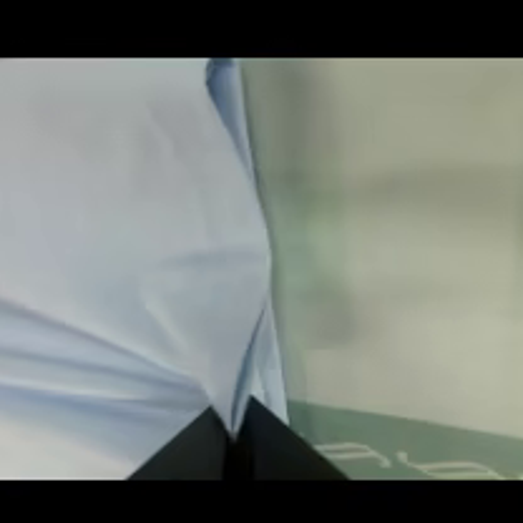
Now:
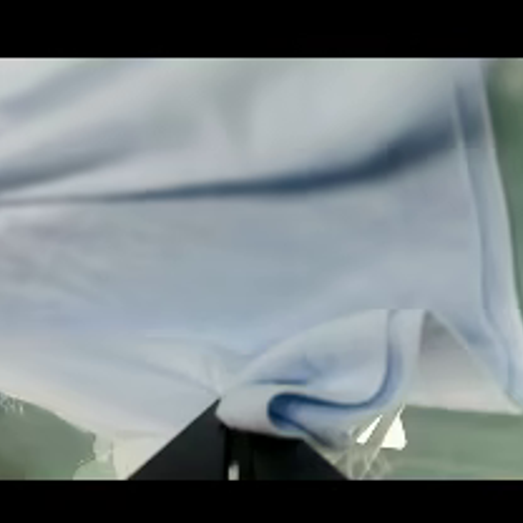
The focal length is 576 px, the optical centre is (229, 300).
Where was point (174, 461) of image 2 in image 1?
on the gripper
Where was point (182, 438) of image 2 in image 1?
on the gripper
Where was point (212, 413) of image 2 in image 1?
on the gripper
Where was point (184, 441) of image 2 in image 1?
on the gripper
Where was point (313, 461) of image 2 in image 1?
on the gripper
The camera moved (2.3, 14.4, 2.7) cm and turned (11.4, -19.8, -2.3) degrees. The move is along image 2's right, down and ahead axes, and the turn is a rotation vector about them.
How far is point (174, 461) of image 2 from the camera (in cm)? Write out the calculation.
Match in image 1: it moves with the camera, so can't triangulate
Depth: about 14.0 cm
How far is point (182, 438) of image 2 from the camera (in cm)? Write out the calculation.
Match in image 1: it moves with the camera, so can't triangulate
Depth: about 15.6 cm
